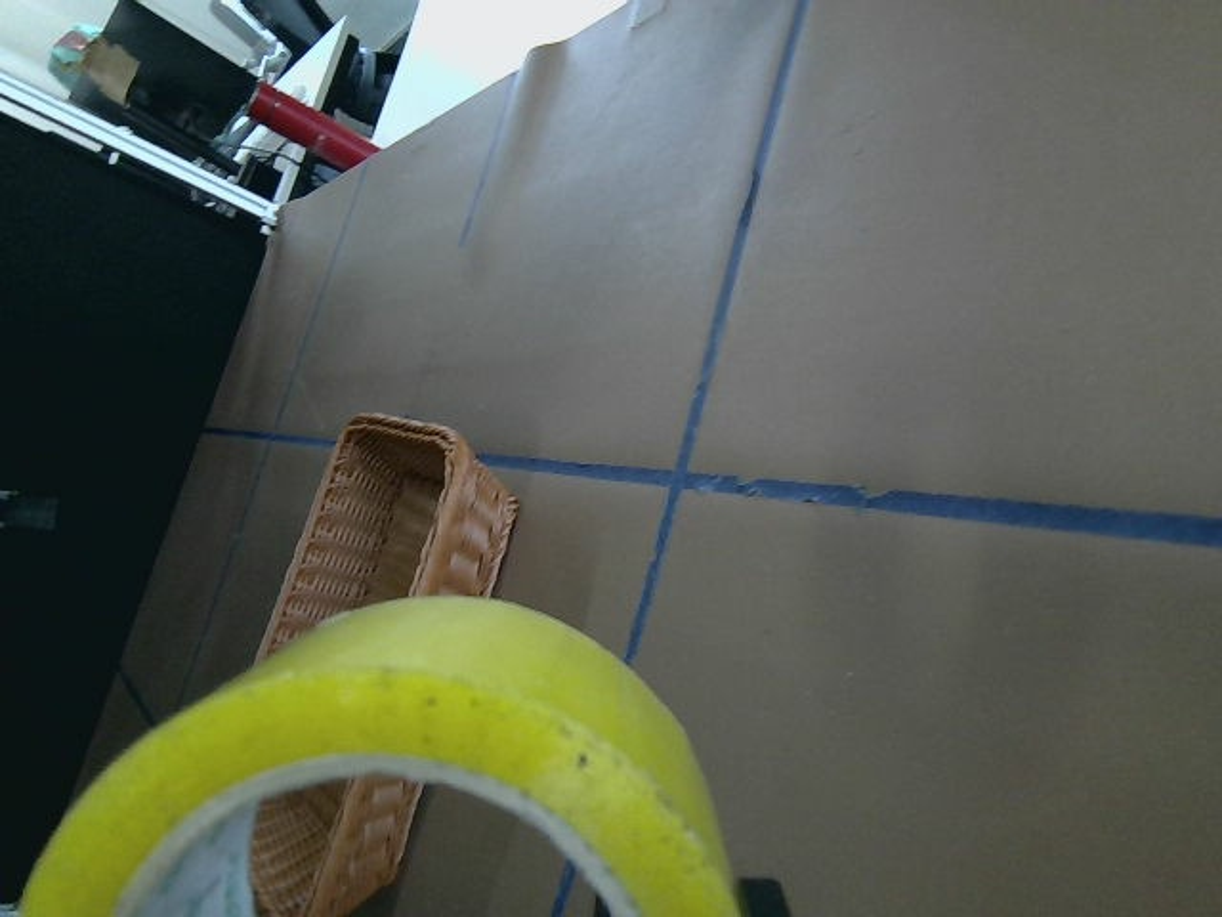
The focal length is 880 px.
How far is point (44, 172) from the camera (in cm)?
132.9
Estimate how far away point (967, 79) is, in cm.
42.4
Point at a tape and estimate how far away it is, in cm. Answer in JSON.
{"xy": [478, 696], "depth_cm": 9.8}
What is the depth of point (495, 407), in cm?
69.2
